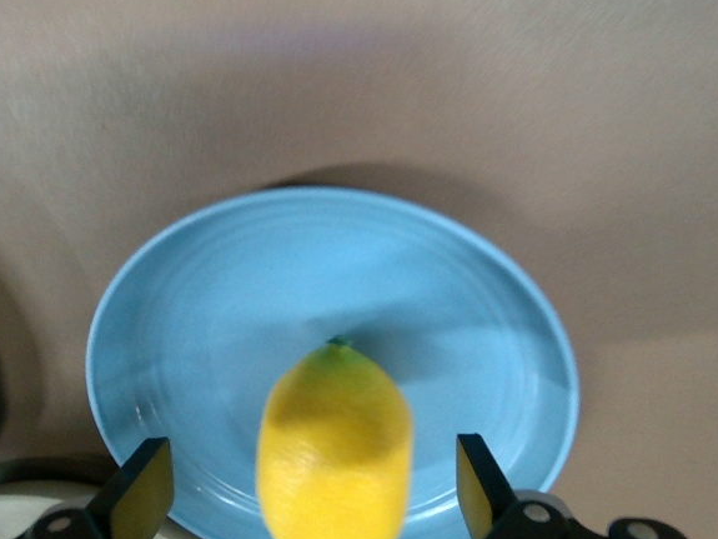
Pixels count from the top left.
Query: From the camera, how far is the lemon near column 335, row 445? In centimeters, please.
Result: approx. 16.4 centimeters
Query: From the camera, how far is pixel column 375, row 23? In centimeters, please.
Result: approx. 16.2 centimeters
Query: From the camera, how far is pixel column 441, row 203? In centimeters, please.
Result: approx. 18.7 centimeters
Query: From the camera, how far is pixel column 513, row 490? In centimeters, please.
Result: approx. 12.0 centimeters
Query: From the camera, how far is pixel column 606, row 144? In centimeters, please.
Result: approx. 17.3 centimeters
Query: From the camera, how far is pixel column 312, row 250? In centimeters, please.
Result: approx. 18.7 centimeters
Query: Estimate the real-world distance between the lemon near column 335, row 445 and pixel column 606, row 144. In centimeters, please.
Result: approx. 14.2 centimeters
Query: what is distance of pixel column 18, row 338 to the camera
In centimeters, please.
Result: approx. 23.3 centimeters
